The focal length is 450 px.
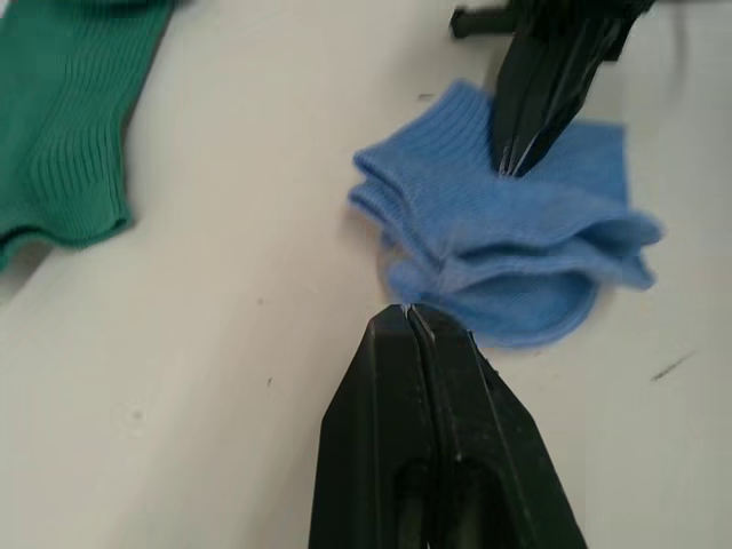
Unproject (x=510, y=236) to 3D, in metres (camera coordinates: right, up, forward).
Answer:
(0.045, 0.011, 0.141)

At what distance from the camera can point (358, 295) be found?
16.6cm

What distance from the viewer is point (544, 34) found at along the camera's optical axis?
16.9 centimetres

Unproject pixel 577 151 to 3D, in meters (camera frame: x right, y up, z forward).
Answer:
(0.086, 0.049, 0.183)

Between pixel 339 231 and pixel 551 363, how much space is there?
3.58 inches

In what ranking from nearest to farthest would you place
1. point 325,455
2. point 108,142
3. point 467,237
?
point 325,455 → point 467,237 → point 108,142

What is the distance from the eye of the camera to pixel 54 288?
173 mm

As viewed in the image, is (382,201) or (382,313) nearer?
(382,313)

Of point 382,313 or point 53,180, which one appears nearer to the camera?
point 382,313

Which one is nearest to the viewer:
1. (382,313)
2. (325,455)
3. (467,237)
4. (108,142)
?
(325,455)

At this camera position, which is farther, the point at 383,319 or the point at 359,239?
the point at 359,239

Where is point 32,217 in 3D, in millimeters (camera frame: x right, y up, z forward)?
(-128, 21, 171)

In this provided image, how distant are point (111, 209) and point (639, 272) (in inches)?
7.63

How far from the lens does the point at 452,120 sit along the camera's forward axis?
0.18 m

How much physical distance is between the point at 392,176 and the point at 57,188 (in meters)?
0.14

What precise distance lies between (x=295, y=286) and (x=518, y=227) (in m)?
0.08

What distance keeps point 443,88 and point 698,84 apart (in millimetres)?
123

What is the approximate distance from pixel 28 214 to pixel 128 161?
0.156 ft

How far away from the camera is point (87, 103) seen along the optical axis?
0.21 m

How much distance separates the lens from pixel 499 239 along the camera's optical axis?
0.470ft

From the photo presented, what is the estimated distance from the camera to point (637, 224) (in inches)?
5.35

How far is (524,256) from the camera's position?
5.33 inches

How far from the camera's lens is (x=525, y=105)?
0.546ft
